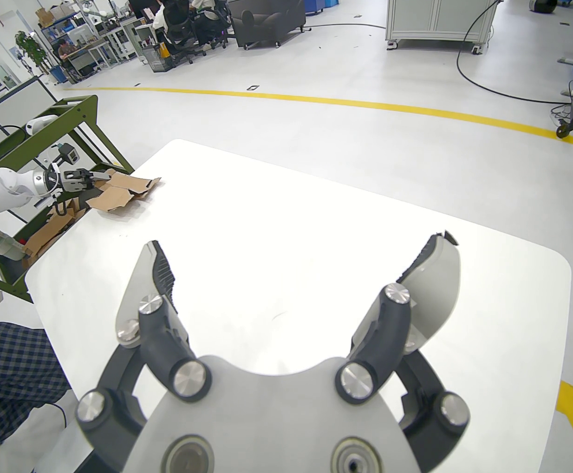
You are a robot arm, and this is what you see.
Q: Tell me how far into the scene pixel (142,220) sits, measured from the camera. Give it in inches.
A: About 21.4 in
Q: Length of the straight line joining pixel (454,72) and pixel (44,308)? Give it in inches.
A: About 101.7 in
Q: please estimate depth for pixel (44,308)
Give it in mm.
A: About 452 mm
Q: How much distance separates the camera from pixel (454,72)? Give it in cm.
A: About 154.9 cm
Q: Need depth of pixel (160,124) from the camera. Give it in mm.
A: About 2009 mm
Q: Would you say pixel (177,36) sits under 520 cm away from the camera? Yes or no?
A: Yes
